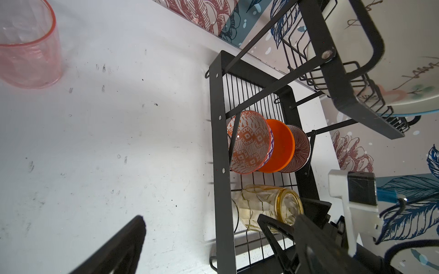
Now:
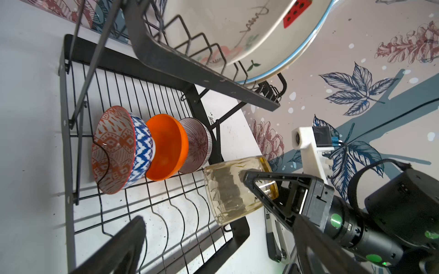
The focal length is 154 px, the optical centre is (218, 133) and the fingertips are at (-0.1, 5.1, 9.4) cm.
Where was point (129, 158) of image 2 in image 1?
[257, 152]
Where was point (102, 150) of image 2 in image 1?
[241, 142]
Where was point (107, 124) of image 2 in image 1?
[248, 120]
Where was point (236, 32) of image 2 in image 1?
[399, 76]
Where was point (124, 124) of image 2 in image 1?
[259, 124]
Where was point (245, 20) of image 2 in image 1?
[413, 66]
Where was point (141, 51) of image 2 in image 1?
[340, 102]
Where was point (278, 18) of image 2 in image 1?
out of view
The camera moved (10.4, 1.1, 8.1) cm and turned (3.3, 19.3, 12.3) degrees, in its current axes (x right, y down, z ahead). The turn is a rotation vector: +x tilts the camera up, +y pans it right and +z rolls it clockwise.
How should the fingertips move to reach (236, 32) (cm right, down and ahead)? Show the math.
In image 1: (399, 76)
Lens distortion: small
Without the rotation = (399, 76) rotated by (-3.3, -19.3, -12.3) degrees = (296, 75)
Shift in x = 296 - 236 = 60 px
Pixels from centre = 296 - 218 = 78 px
Depth = (focal length * move right - pixels from centre * move ahead) / shift = (154 * 10.4 - 78 * 8.1) / 60 = (1601.6 - 631.8) / 60 = 969.8 / 60 = 16.2 cm
Right of the camera ~ 1.9 cm
Down from the camera ~ -10.0 cm
Offset = (right, down, depth) - fingertips = (1.9, -10.0, 16.2) - (-0.1, 5.1, 9.4) = (2.0, -15.1, 6.8) cm
Between the fingers? no
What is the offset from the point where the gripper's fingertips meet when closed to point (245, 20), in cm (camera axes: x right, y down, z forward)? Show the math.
In image 1: (413, 66)
Lens distortion: small
Without the rotation = (413, 66) rotated by (-3.3, -19.3, -12.3) degrees = (302, 67)
Shift in x = 302 - 245 = 57 px
Pixels from centre = 302 - 218 = 84 px
Depth = (focal length * move right - pixels from centre * move ahead) / shift = (154 * 10.4 - 84 * 8.1) / 57 = (1601.6 - 680.4) / 57 = 921.2 / 57 = 16.2 cm
Right of the camera ~ 2.8 cm
Down from the camera ~ -11.2 cm
Offset = (right, down, depth) - fingertips = (2.8, -11.2, 16.2) - (-0.1, 5.1, 9.4) = (2.9, -16.3, 6.8) cm
Between the fingers? no
